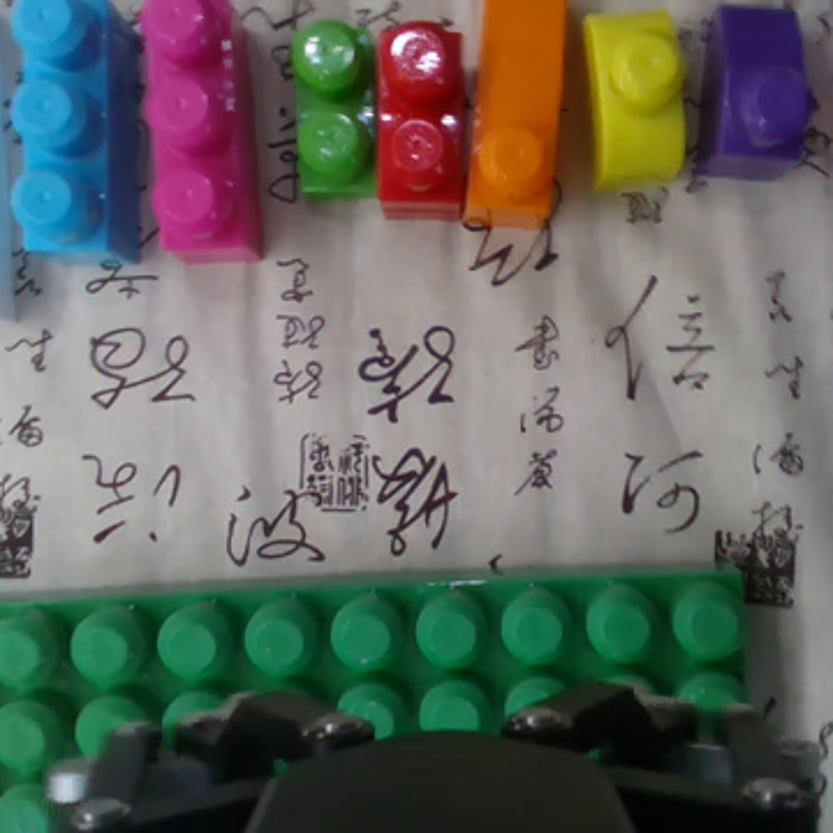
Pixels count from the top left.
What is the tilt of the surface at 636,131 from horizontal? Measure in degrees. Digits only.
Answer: 36
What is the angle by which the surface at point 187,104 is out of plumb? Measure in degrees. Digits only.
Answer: 85
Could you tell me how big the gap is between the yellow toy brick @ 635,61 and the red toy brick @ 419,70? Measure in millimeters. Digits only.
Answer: 48
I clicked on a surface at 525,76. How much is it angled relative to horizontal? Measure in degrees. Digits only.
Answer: 14
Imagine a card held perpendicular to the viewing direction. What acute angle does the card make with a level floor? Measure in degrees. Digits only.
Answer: 2
